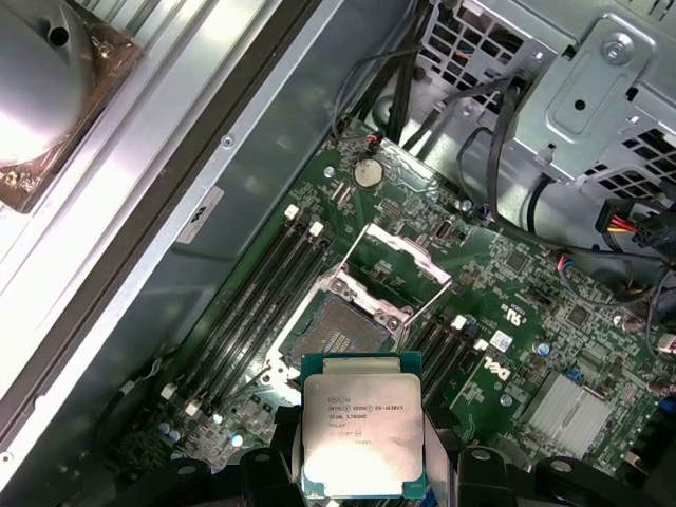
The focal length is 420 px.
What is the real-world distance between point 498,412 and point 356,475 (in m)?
0.187

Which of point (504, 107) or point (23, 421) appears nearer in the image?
point (23, 421)

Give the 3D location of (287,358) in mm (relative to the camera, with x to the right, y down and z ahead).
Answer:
(-35, 70, 292)

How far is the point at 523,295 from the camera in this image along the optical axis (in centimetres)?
29.7

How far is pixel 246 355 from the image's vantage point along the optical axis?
0.295m

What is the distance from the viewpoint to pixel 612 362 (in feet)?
0.963

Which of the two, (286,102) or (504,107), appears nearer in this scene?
(286,102)

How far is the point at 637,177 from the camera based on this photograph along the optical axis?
10.66 inches

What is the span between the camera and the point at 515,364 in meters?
0.294

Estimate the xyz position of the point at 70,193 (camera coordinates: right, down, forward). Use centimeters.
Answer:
(-20.5, -5.0, 31.7)

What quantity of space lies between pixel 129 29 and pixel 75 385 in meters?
0.295

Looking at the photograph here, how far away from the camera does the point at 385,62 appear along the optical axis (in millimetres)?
316

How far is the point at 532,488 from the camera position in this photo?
0.332ft

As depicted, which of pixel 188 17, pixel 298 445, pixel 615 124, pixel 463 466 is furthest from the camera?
pixel 188 17

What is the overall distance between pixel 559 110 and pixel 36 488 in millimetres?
328

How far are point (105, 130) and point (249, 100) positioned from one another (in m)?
0.225

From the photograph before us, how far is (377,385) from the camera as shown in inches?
5.74

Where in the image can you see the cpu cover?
(408, 251)
